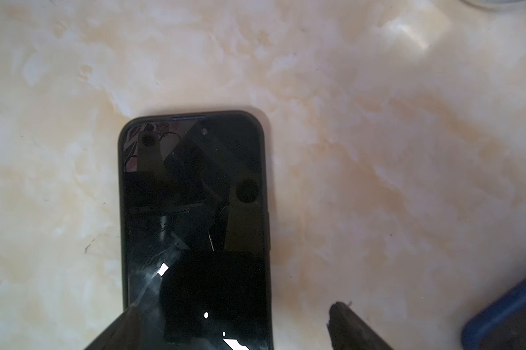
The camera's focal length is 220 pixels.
Input: How much up or down, in end-effector terms, separates the jaws' aim from the phone located at (194, 213)? [cm]
Output: up by 2.6
Input: Give the along-axis distance from the fingertip plane to the phone located at (194, 213). [cm] Number only.
Output: 3.5
Input: Left or right: which way must the jaws travel to line up with the phone located at (194, 213)?
Output: left
